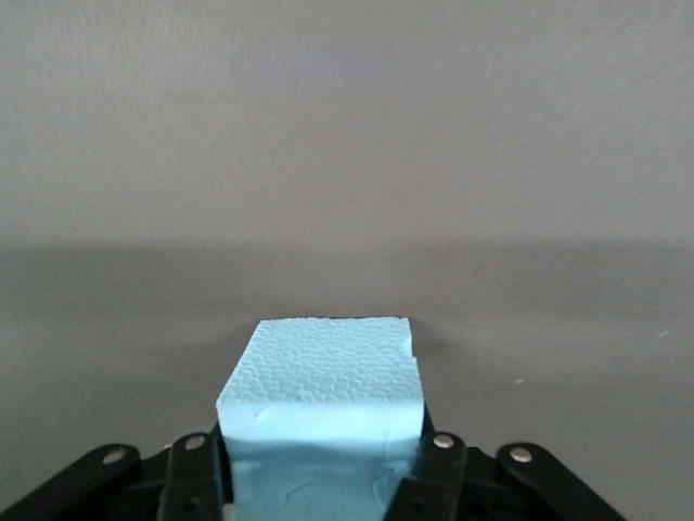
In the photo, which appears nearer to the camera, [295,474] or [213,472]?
[213,472]

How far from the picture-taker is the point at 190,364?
0.182 meters

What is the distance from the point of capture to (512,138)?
0.155m

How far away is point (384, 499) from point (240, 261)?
0.331 feet

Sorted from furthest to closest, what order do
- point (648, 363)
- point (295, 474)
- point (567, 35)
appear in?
point (648, 363), point (567, 35), point (295, 474)

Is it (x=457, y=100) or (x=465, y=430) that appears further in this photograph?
(x=465, y=430)

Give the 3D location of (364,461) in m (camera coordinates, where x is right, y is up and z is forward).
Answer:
(0.004, -0.057, 0.119)

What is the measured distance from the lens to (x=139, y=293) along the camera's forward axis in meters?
0.175

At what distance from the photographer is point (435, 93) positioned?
0.153m

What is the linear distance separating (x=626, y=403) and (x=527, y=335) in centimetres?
5.5

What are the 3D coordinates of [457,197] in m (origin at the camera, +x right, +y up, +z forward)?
(0.041, 0.025, 0.161)

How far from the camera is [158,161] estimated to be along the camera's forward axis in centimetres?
16.2

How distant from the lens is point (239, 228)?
0.167 meters

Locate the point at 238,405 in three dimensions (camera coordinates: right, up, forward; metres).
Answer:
(-0.031, -0.040, 0.116)

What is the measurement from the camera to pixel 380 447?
11.8 cm

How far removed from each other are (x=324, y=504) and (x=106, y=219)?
0.134m

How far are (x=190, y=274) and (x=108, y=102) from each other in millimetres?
72

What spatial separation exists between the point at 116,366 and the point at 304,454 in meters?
0.111

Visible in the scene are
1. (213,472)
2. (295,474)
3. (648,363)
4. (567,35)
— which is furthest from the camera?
(648,363)

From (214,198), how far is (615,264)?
16.1 centimetres

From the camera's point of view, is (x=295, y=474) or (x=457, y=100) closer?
(x=295, y=474)

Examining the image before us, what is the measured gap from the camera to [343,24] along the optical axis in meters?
0.148

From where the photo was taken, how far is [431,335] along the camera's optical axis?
0.573ft
